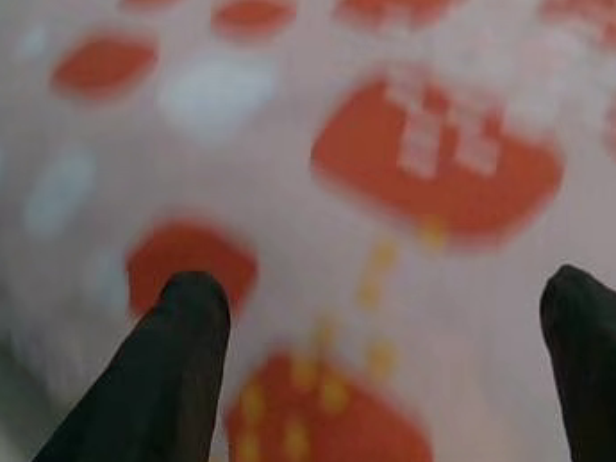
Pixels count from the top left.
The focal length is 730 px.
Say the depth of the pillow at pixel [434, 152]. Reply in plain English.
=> Relative to the camera, the pillow at pixel [434, 152] sits at a depth of 25.0cm.
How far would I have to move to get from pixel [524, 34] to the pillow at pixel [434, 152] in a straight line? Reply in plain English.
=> As the crow flies, pixel [524, 34] to the pillow at pixel [434, 152] is 7.3cm.
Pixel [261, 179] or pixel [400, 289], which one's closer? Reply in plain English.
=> When pixel [400, 289] and pixel [261, 179] are compared by distance to the camera, the closer is pixel [400, 289].
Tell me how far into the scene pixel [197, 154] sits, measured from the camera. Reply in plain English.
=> Pixel [197, 154] lies at roughly 28.4cm from the camera.
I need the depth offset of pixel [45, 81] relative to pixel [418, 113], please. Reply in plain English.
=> Relative to the camera, pixel [45, 81] is deeper than pixel [418, 113] by 9.5cm.
